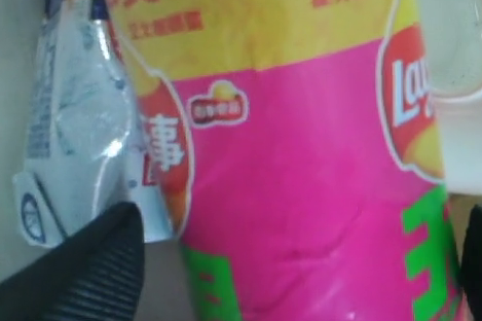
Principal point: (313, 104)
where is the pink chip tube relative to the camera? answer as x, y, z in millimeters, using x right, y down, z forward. -3, 15, 93
